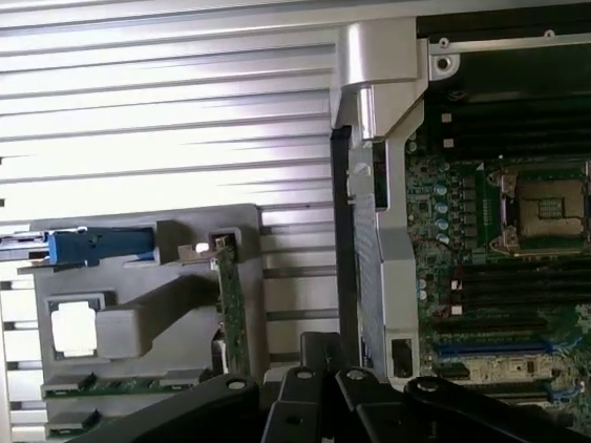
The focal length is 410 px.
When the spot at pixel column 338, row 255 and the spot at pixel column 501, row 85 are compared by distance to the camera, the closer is the spot at pixel column 501, row 85.
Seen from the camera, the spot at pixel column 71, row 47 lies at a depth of 15.2 in.
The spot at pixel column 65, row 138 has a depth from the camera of 15.3 in.
